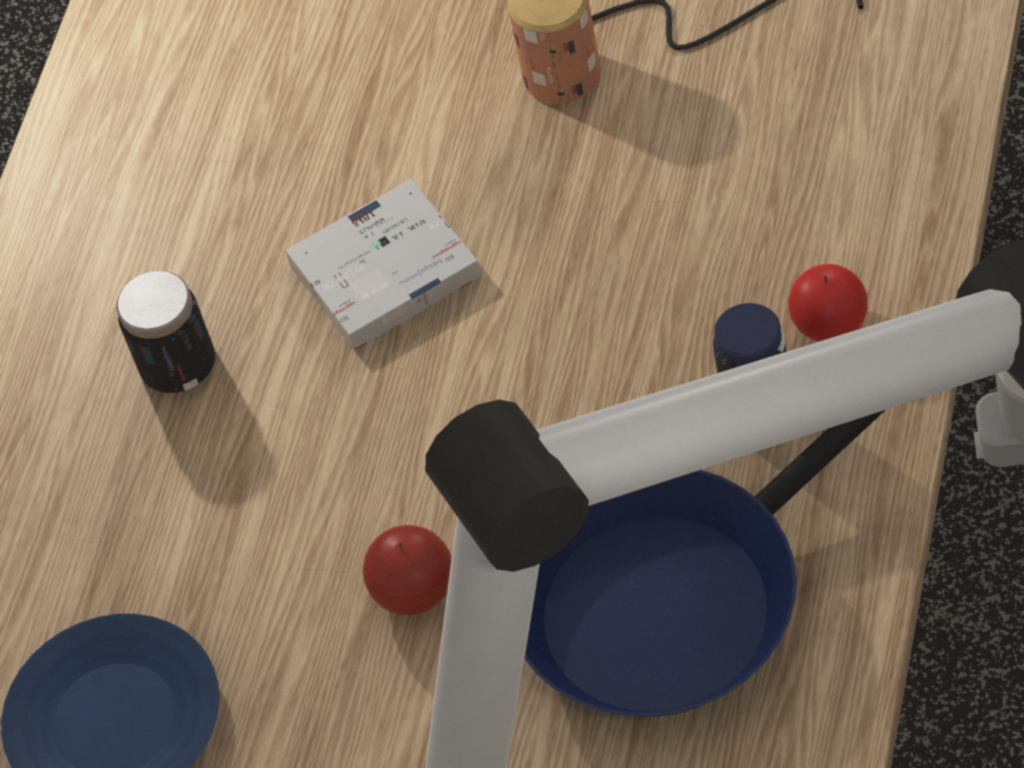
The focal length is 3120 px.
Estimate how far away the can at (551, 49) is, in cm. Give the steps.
Real size ≈ 7.3 cm
Opposite edges: (518, 55), (596, 41)
Size in pixels = √((596 - 518)² + (55 - 41)²) = 79 px
Distance from the camera = focal length · real size / size in pixels = 3120 · 7.3 / 79 = 288.3 cm
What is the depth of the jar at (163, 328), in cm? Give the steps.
Real size ≈ 11.3 cm
Opposite edges: (141, 274), (189, 388)
Size in pixels = √((189 - 141)² + (388 - 274)²) = 124 px
Distance from the camera = focal length · real size / size in pixels = 3120 · 11.3 / 124 = 284.3 cm
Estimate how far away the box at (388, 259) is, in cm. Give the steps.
Real size ≈ 13.8 cm
Opposite edges: (318, 301), (448, 225)
Size in pixels = √((448 - 318)² + (301 - 225)²) = 151 px
Distance from the camera = focal length · real size / size in pixels = 3120 · 13.8 / 151 = 285.1 cm
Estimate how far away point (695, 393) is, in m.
2.058
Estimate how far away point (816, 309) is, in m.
2.674
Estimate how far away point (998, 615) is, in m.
3.302
